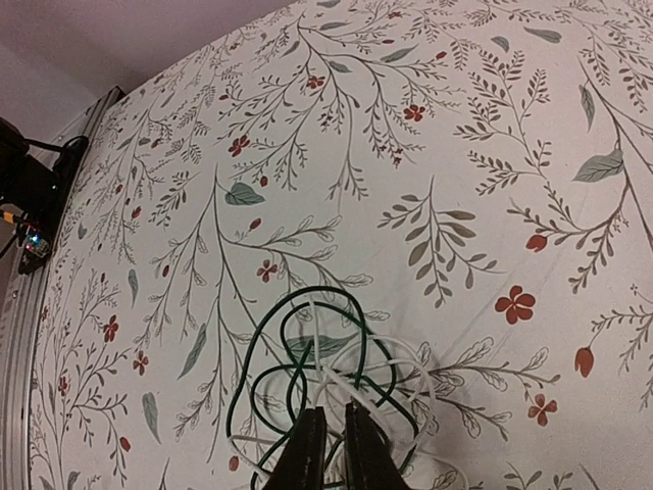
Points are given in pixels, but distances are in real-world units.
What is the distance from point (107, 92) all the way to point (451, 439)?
2.077ft

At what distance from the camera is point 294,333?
161 millimetres

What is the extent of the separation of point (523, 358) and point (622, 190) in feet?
0.333

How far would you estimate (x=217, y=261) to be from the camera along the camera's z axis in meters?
0.199

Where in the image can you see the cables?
[297, 352]

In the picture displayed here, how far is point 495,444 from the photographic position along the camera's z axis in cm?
10.9

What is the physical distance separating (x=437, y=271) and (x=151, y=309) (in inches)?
6.83

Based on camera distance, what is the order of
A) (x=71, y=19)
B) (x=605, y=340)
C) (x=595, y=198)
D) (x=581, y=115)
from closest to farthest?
(x=605, y=340) → (x=595, y=198) → (x=581, y=115) → (x=71, y=19)

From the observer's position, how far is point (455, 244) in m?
0.153

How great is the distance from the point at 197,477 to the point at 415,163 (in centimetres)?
20.3

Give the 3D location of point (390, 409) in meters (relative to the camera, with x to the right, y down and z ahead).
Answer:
(0.026, 0.068, 0.130)

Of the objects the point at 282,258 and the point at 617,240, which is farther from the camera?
the point at 282,258

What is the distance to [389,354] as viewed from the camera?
14.2 centimetres

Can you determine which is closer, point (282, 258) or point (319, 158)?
point (282, 258)

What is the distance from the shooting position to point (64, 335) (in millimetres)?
229

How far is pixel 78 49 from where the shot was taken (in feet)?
1.255

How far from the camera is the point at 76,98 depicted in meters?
0.454

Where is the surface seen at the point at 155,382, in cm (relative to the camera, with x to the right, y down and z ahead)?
(-10.1, 8.2, 17.7)
